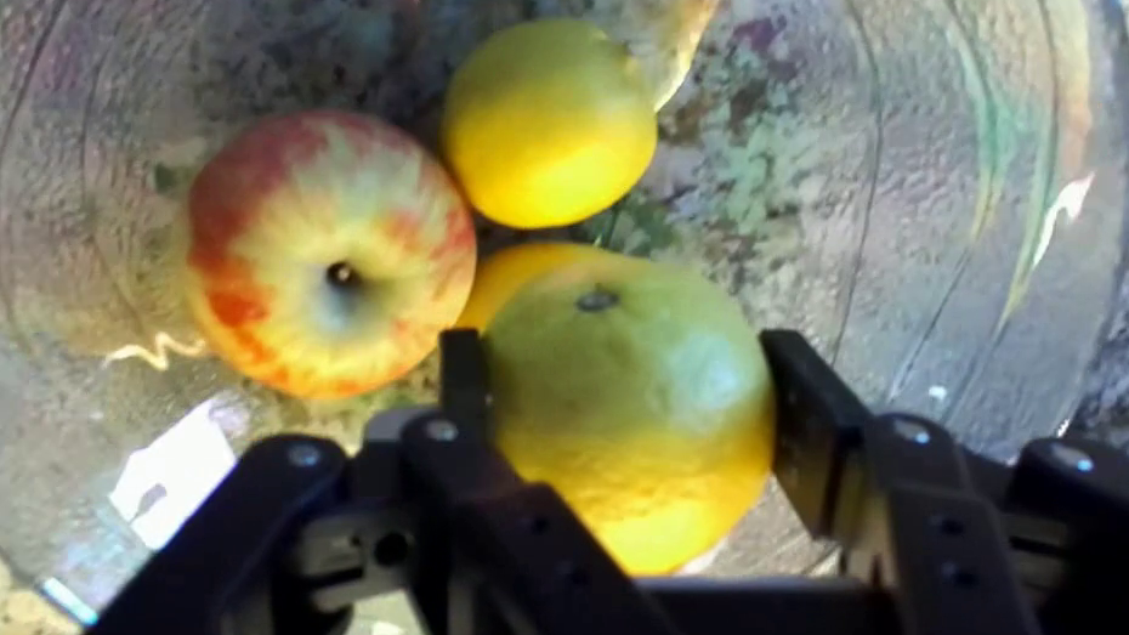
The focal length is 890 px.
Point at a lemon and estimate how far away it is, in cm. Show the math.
Location: (550, 109)
Opposite edges: (495, 34), (599, 211)
Apparent span = sqrt((599 - 495)^2 + (211 - 34)^2) = 205 px
Physical span ≈ 5.9 cm
Distance = focal length * physical span / apparent span = 890 * 5.9 / 205 = 25.6 cm
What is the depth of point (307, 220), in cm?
22.0
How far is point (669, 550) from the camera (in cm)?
14.8
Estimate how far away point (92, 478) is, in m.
0.269
